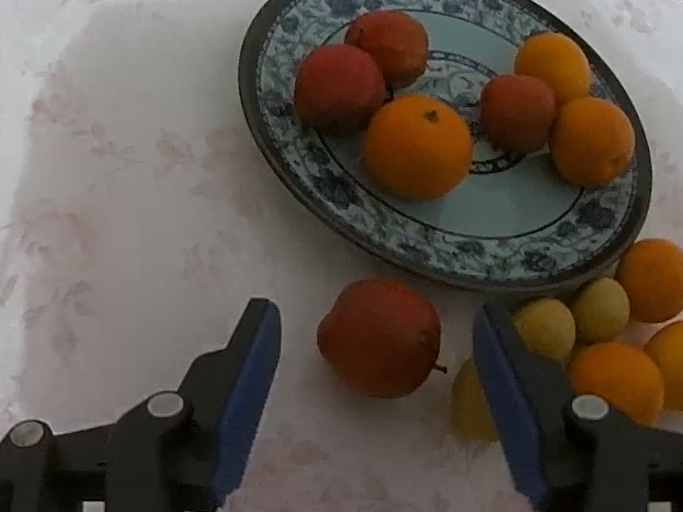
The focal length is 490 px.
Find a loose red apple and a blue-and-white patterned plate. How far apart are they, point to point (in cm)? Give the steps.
Loose red apple: pixel (379, 335), depth ≈ 11.6 cm
Blue-and-white patterned plate: pixel (449, 260), depth ≈ 15.1 cm
Gap in the image plane ≈ 2.6 cm
Depth gap = 15.1 - 11.6 = 3.5 cm
Straight-line distance = sqrt(gap in the image plane^2 + depth gap^2) = sqrt(2.6^2 + 3.5^2) = 4.4 cm
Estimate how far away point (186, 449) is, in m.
0.068
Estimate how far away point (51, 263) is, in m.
0.128
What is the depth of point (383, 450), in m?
0.123
